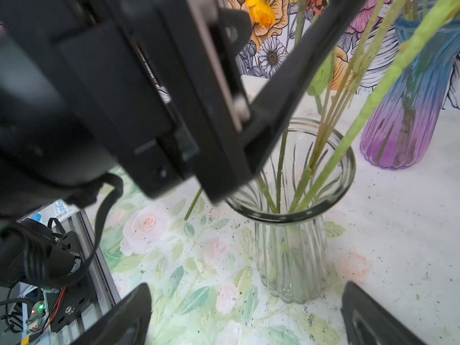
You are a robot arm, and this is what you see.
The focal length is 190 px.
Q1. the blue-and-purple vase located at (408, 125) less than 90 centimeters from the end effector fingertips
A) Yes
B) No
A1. A

